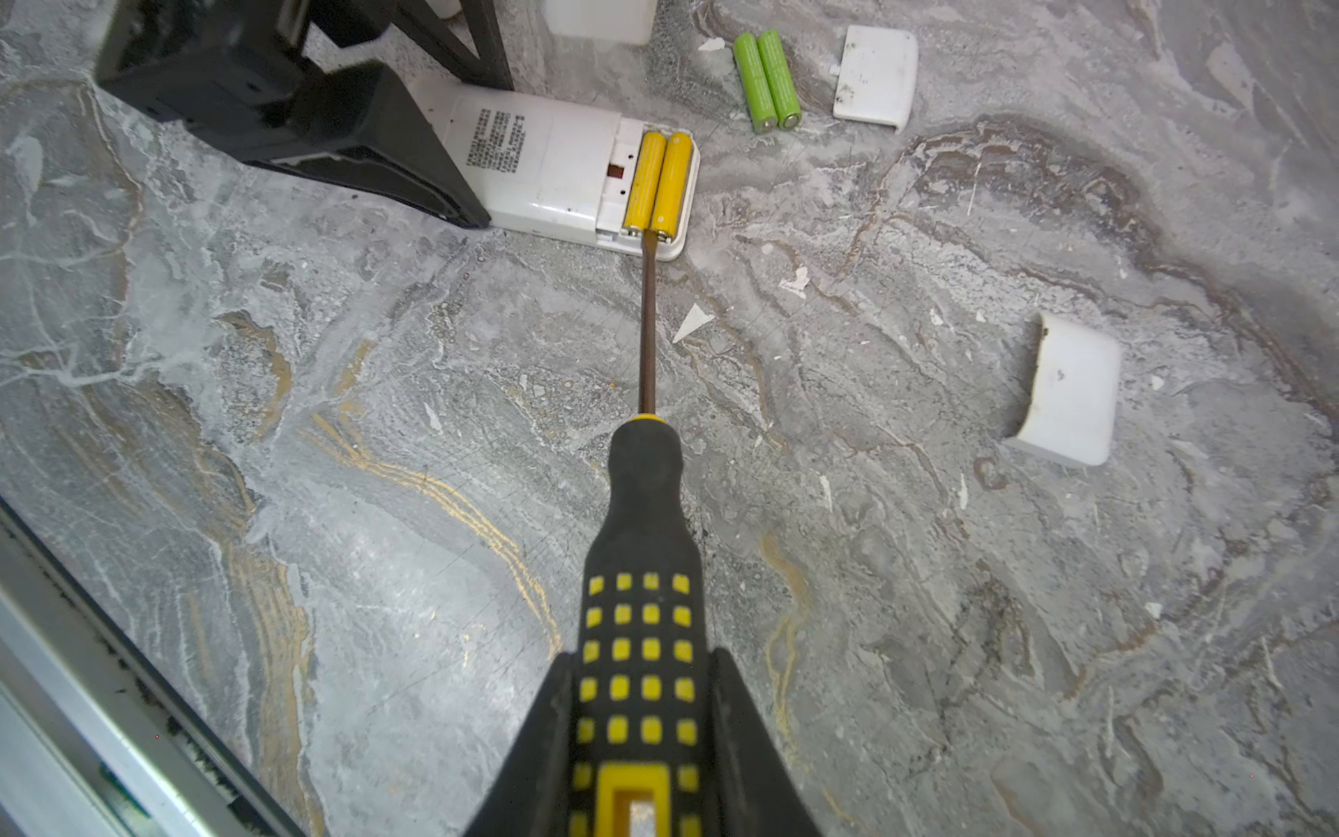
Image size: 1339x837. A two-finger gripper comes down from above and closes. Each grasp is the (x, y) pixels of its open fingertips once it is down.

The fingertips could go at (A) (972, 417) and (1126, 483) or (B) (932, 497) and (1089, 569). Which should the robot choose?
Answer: A

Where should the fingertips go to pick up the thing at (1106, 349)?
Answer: [[990, 368], [1128, 418]]

